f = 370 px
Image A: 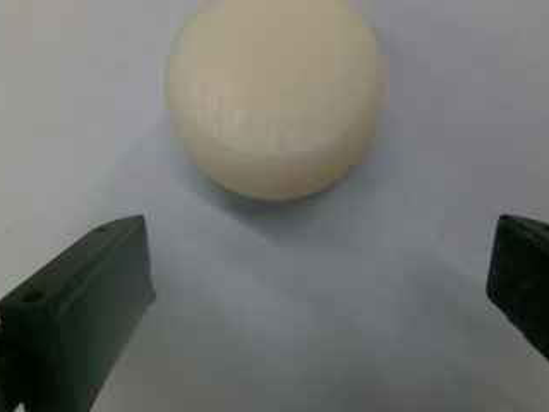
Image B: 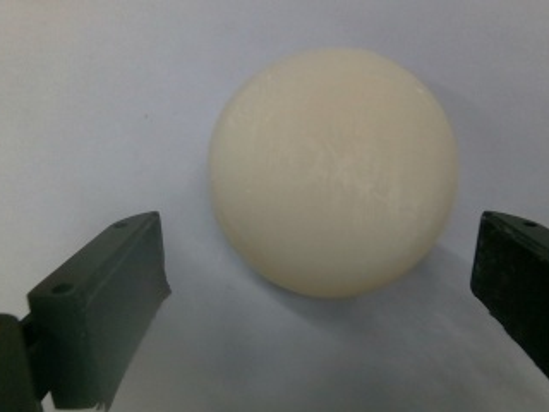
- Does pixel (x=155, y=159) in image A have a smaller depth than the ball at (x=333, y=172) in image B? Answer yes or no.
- No
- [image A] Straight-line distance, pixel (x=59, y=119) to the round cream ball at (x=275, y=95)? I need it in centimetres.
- 9.8 centimetres
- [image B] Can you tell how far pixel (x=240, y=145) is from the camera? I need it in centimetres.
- 9.5 centimetres
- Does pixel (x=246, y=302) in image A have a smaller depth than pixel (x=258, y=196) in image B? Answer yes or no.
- No
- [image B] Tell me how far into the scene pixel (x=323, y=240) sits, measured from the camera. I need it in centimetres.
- 8.9 centimetres
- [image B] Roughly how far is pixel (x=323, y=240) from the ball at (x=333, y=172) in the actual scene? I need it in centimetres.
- 1.7 centimetres
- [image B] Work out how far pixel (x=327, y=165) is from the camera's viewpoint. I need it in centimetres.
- 9.1 centimetres
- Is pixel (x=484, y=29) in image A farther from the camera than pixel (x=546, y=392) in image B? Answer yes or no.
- Yes
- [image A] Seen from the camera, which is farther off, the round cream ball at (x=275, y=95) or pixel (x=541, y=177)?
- Pixel (x=541, y=177)
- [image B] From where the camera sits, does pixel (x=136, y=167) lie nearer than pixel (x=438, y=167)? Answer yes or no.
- No
